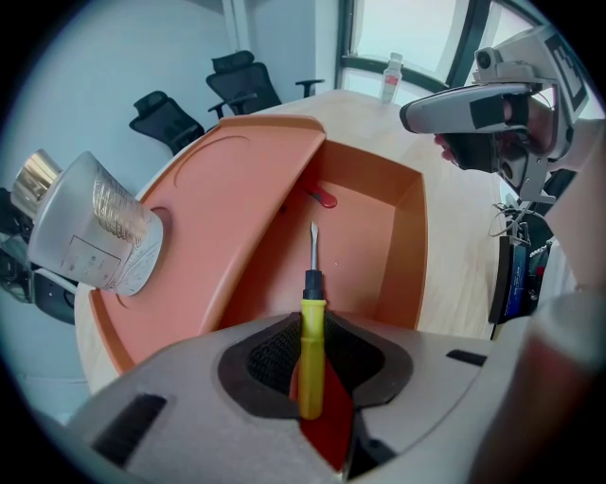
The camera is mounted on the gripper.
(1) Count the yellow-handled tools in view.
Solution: one
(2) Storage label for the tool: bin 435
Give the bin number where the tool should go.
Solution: bin 435
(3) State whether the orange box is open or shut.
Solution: open
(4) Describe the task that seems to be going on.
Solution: putting a screwdriver in a box
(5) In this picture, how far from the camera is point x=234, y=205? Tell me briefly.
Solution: Roughly 3.2 inches.
